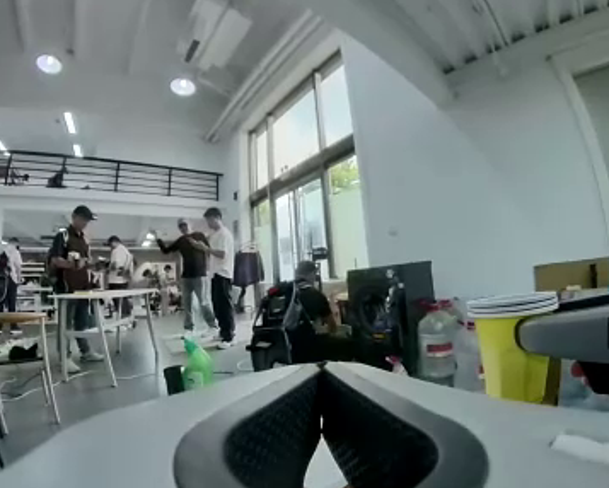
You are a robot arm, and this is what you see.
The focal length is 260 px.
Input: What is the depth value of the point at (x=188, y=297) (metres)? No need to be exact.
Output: Roughly 3.4 metres.
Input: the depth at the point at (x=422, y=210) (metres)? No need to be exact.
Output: Roughly 2.4 metres.
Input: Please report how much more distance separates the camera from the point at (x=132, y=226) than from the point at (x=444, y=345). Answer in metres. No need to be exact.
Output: Roughly 3.6 metres.
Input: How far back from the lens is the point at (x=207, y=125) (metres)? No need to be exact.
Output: Roughly 6.1 metres.
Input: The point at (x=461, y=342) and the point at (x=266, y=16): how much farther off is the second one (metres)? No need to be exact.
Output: Roughly 2.1 metres.
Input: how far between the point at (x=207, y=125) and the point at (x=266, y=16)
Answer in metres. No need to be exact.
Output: Roughly 3.3 metres.
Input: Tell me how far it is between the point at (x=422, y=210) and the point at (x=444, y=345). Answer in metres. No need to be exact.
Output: Roughly 1.3 metres.
